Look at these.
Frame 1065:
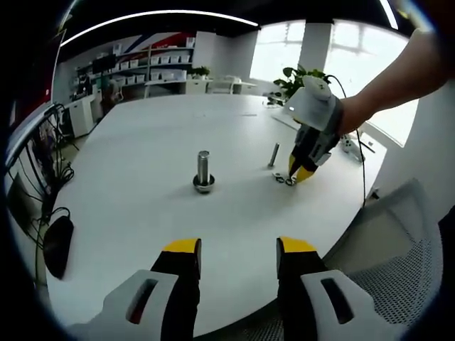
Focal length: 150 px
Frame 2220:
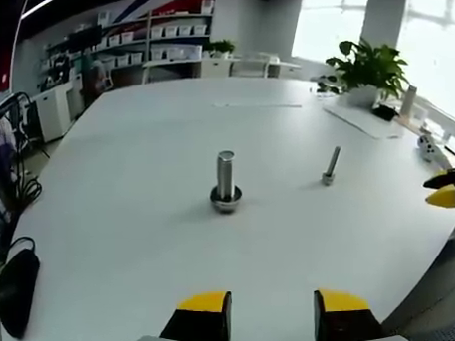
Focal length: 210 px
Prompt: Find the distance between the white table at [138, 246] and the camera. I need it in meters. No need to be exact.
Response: 0.20

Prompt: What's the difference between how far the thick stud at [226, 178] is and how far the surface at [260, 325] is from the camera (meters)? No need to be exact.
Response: 0.09

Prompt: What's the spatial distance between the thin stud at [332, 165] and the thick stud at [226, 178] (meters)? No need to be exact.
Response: 0.17

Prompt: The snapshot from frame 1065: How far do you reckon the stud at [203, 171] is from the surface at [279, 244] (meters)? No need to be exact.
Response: 0.16

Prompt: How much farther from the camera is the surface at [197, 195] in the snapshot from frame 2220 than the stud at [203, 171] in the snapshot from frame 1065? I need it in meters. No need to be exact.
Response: 0.04

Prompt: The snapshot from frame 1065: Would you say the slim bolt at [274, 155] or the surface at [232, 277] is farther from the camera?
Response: slim bolt at [274, 155]

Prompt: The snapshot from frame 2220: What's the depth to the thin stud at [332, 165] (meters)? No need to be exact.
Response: 0.29

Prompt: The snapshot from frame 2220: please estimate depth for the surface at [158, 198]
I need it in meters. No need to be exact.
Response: 0.26

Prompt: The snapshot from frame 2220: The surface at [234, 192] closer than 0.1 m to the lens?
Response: nope

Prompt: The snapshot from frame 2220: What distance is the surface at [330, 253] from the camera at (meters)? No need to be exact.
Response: 0.19

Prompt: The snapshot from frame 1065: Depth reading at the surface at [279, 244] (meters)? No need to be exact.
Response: 0.10

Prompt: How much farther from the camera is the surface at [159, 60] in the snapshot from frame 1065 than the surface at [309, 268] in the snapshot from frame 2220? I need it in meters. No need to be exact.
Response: 3.28

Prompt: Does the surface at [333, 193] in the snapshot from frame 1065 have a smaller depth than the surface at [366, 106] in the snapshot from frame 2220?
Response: yep

